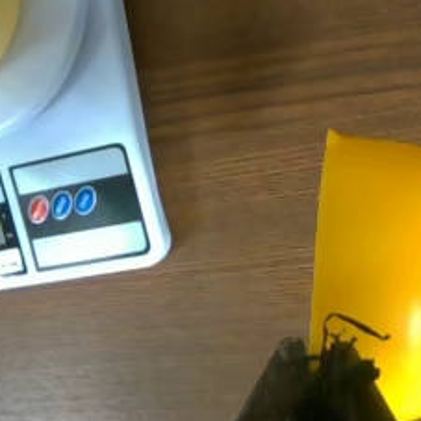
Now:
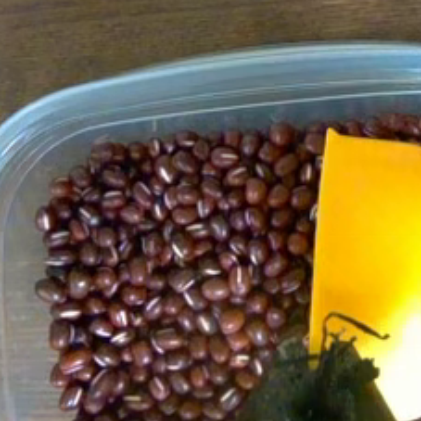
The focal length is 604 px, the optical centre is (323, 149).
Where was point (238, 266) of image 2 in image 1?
out of view
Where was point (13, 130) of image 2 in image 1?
out of view
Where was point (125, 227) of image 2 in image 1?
out of view
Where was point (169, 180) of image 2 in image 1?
out of view
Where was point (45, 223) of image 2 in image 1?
out of view
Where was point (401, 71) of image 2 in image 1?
out of view
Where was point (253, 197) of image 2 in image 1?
out of view
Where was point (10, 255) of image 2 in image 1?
out of view
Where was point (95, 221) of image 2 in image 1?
out of view
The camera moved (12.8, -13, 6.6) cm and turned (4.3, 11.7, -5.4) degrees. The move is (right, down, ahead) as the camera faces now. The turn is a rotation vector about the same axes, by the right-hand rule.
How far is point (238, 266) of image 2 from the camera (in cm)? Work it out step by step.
Same point in image 1: out of view, so can't triangulate
Depth ≈ 17.0 cm
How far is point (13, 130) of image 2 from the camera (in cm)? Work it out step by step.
Same point in image 1: out of view, so can't triangulate
Depth ≈ 14.6 cm
